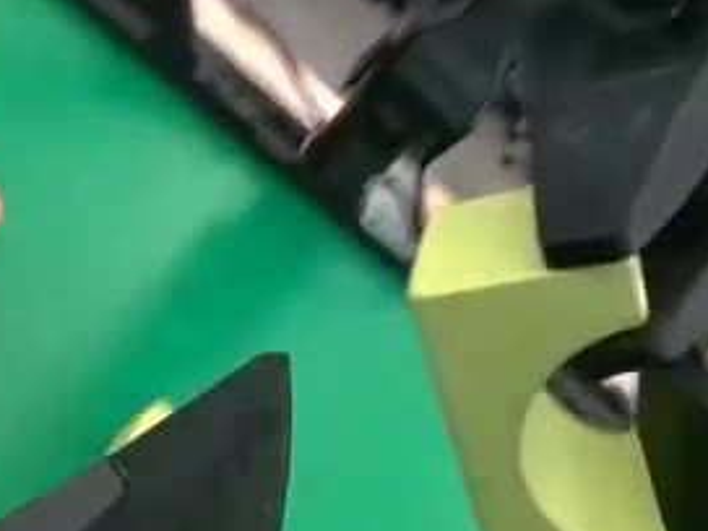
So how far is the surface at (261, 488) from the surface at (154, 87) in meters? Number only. 0.510
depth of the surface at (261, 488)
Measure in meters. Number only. 0.088
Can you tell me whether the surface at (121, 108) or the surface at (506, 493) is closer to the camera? surface at (506, 493)
